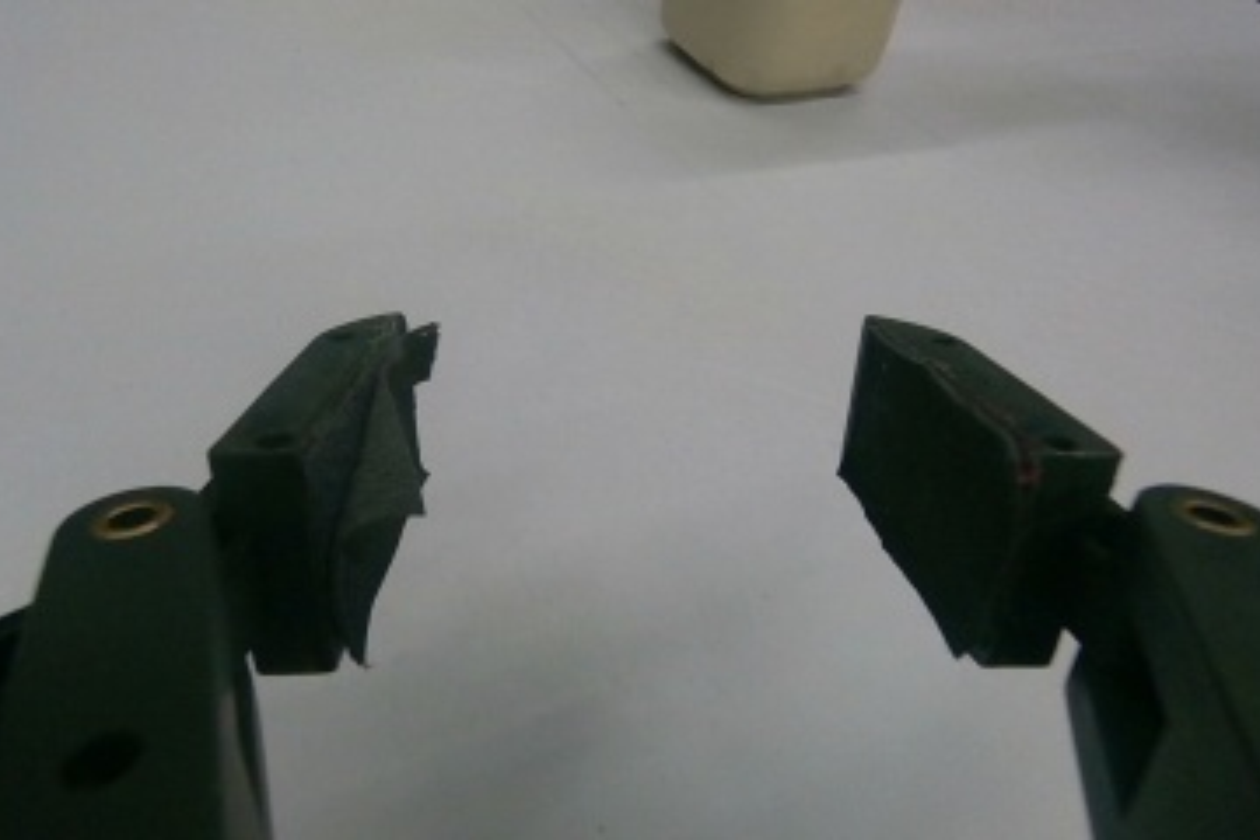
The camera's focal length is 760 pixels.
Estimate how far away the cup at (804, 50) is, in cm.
31.8
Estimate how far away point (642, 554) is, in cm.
15.6
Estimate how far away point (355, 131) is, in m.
0.26
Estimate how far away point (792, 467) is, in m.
0.18
